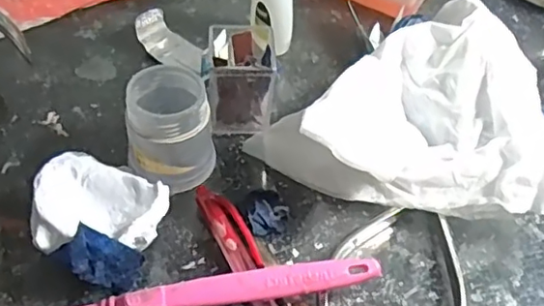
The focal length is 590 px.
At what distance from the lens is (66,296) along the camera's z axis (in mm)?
264

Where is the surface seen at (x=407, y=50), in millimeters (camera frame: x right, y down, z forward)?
(73, -55, 319)

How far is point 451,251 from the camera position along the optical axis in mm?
278

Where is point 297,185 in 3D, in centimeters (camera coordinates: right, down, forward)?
(1.3, 1.7, 30.8)

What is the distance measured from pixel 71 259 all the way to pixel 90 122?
10.2 cm

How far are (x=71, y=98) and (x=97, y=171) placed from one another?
7.5 centimetres

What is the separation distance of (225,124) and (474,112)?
134 millimetres

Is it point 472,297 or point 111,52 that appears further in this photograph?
point 111,52

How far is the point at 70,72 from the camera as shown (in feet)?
1.17

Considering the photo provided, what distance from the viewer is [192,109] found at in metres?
0.28

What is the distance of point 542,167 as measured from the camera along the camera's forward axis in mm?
279

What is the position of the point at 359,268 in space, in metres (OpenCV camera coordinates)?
(0.039, 0.051, 0.260)

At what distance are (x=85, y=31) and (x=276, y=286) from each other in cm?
22.3

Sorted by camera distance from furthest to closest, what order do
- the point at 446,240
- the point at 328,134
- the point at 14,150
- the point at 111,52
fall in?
1. the point at 111,52
2. the point at 14,150
3. the point at 446,240
4. the point at 328,134

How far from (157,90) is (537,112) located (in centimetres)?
19.9

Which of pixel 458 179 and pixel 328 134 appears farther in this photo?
pixel 458 179

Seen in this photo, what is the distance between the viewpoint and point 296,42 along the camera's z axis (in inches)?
15.22

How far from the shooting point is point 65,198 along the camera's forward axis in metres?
0.28

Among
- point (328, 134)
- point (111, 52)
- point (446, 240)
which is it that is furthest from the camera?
point (111, 52)

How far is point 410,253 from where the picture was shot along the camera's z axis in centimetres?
28.7

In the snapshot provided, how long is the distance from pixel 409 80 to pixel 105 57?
185 mm

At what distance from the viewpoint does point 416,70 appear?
1.045 ft

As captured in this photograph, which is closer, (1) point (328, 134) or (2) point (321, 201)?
(1) point (328, 134)
